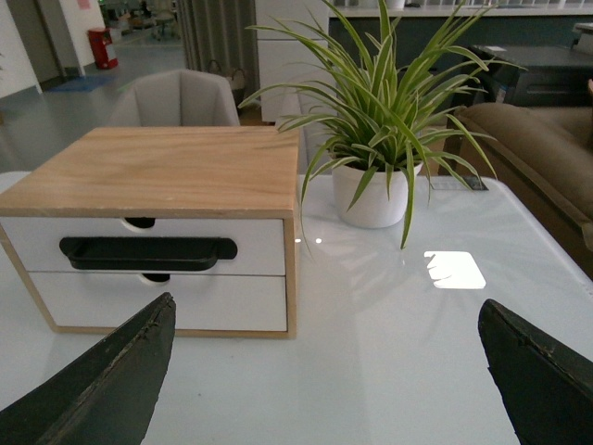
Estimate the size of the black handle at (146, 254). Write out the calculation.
True span ~ 18.9 cm
Edges: (65, 254), (235, 254)
Span in the image = 235 - 65 = 170 px
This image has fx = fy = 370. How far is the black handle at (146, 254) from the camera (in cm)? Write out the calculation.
Depth = focal length * true span / span in the image = 370 * 18.9 / 170 = 41.1 cm
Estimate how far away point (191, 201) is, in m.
0.405
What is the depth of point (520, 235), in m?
0.726
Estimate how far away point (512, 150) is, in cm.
131.7
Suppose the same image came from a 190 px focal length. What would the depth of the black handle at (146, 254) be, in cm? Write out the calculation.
Depth = focal length * true span / span in the image = 190 * 18.9 / 170 = 21.1 cm
